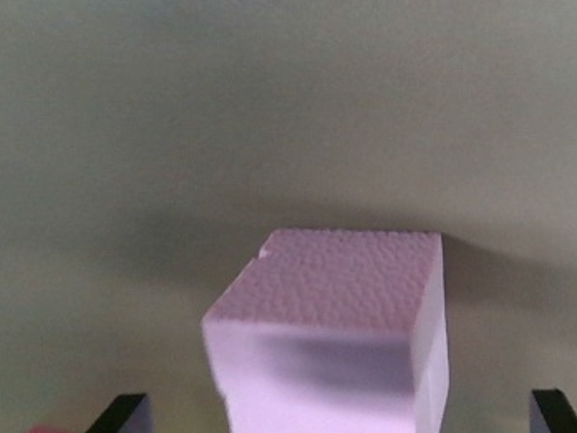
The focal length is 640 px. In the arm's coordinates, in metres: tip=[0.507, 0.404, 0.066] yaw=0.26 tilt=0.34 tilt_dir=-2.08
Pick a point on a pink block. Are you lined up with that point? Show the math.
Pink block: at (327, 339)
Where the gripper would land: (352, 379)
Offset right in the picture ≈ -0.006 m
Offset up in the picture ≈ 0.012 m
Picture right, in the arm's axes = (cos(yaw), sin(yaw)) = (cos(0.26), sin(0.26)) = (0.966, 0.257)
Picture up, in the arm's axes = (-sin(yaw), cos(yaw)) = (-0.257, 0.966)
Move = offset right × picture right + offset up × picture up = -0.006 × (0.966, 0.257) + 0.012 × (-0.257, 0.966) = (-0.009, 0.010) m
Goal = tip + move = (0.507, 0.404) + (-0.009, 0.010) = (0.498, 0.414) m
Distance to move = √((-0.009)² + 0.010²) = 0.013 m
Lined up (within 0.02 m)? 0.013 < 0.02, so yes
